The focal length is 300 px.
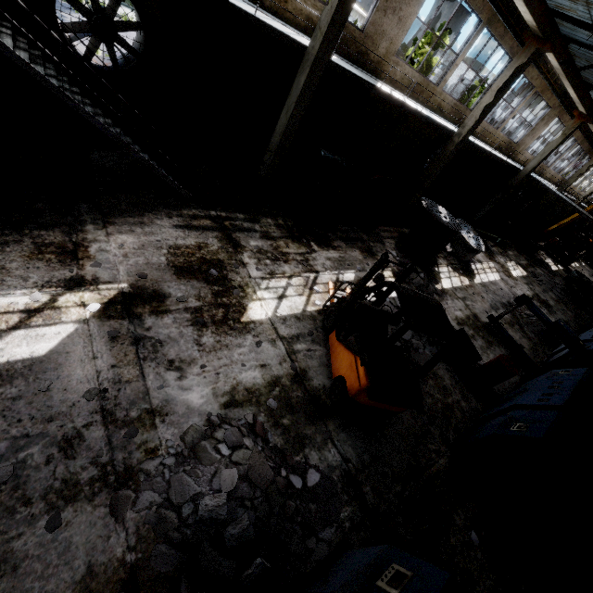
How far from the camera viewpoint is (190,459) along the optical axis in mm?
4168

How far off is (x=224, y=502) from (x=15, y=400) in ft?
9.67

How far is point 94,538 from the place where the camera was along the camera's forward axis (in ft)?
10.8

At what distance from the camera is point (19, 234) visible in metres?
5.22

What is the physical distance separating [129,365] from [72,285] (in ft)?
5.87

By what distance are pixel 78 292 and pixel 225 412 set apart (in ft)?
10.6

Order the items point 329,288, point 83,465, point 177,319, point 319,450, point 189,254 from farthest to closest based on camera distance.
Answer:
point 329,288, point 189,254, point 177,319, point 319,450, point 83,465

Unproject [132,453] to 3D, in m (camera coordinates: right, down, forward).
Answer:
(-2.19, 2.09, 3.95)

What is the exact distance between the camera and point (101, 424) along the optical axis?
400 cm

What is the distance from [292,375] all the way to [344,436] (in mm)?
1475

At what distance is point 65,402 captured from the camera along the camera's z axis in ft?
13.1

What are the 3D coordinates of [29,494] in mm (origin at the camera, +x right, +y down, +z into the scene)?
(-2976, 2202, 3301)

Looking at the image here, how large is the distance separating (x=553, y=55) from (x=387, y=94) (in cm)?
770

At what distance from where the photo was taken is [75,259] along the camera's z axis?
17.7 ft

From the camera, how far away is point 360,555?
382 centimetres

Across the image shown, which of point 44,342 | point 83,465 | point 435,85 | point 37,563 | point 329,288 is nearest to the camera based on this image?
point 37,563

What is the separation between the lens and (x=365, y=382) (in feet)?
16.7

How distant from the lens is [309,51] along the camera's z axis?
312 inches

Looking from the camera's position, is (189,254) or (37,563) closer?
(37,563)

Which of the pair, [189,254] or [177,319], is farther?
[189,254]

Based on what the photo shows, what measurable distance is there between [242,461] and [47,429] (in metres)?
2.48

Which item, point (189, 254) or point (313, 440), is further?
point (189, 254)

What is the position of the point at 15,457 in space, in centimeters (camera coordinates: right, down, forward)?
(-326, 186, 344)
